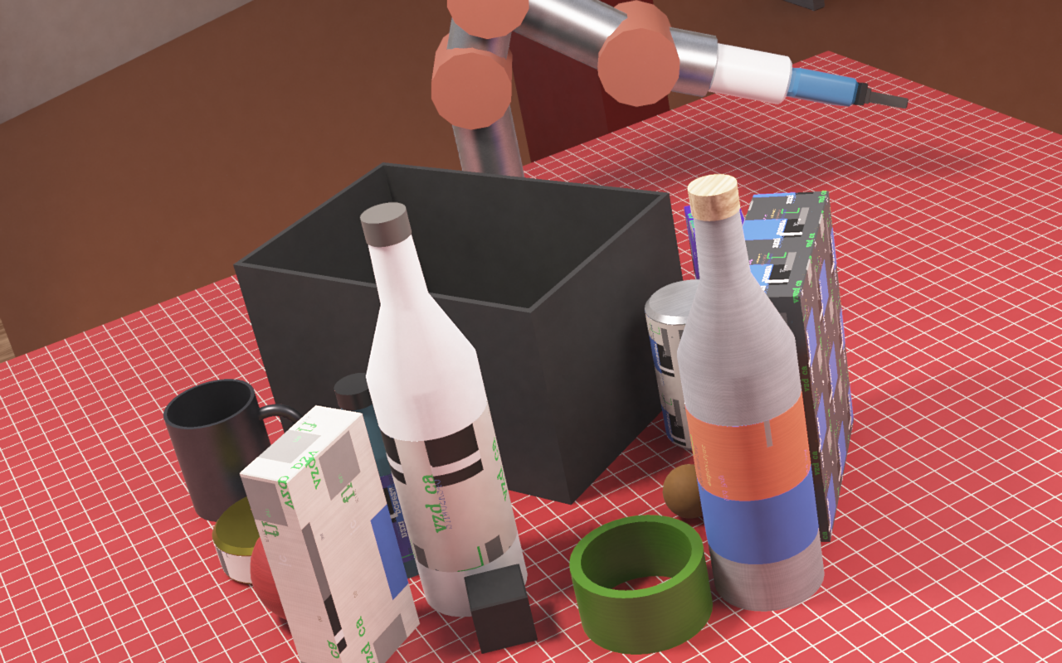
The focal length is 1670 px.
deeper of the mug @ (220, 442) and the bottle @ (746, 419):
the mug
the surface at (421, 185) distance from viewpoint:
1.48 m
the surface at (971, 457) z distance from camera:
1.24 m
nearer the camera, the ball @ (683, 492) or the surface at (36, 398):
the ball @ (683, 492)
depth of the surface at (762, 33):
4.23 m
closer to viewer the surface at (533, 634) vs the surface at (627, 403):
the surface at (533, 634)
viewer distance to the surface at (510, 264):
1.47 m
